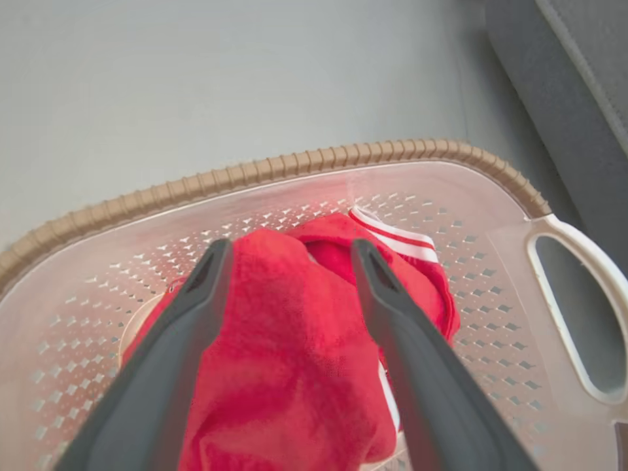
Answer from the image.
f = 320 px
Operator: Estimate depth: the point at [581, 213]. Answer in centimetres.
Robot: Roughly 32.7 cm from the viewpoint.
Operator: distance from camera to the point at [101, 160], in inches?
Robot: About 11.3 in.
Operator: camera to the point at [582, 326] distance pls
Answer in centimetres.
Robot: 35.1 cm from the camera.
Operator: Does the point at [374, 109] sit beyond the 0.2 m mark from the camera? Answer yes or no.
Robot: Yes.
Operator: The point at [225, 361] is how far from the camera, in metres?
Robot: The point at [225, 361] sits about 0.133 m away.
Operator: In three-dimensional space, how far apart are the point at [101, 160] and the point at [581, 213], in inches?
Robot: Straight line: 18.8 in.
